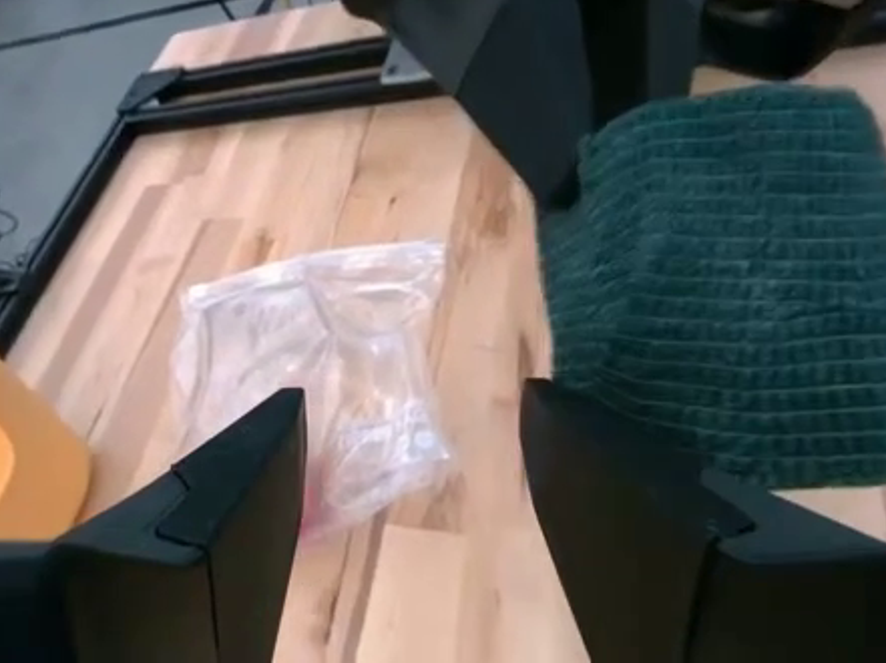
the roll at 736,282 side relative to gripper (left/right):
right
